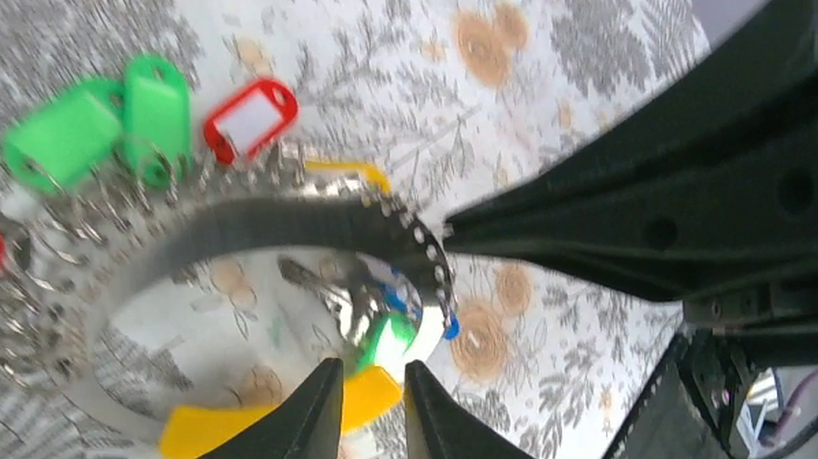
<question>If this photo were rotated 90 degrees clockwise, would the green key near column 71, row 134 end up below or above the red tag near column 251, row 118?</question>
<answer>above</answer>
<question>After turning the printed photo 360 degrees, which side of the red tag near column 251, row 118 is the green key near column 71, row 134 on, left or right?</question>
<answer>left</answer>
